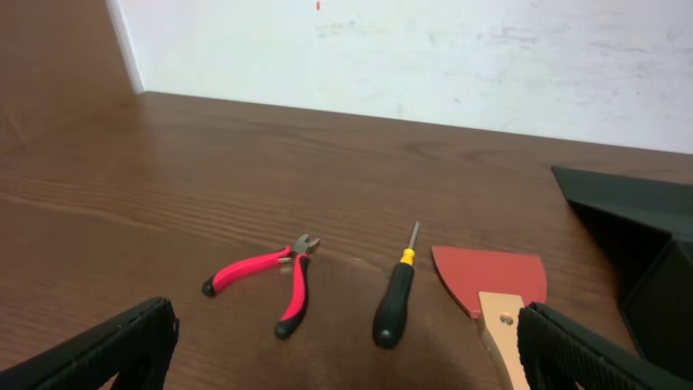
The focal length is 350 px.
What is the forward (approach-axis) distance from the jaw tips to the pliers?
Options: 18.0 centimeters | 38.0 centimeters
18.0 centimeters
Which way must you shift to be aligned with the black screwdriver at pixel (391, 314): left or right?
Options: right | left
right
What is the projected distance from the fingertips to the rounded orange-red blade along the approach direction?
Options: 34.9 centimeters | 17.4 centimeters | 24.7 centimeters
17.4 centimeters
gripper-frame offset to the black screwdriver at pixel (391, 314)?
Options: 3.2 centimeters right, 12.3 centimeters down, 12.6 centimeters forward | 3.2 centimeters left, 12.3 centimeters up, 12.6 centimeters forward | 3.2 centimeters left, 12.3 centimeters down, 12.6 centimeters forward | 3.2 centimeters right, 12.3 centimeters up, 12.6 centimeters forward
3.2 centimeters right, 12.3 centimeters down, 12.6 centimeters forward
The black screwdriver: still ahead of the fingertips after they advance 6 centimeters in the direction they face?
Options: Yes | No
Yes
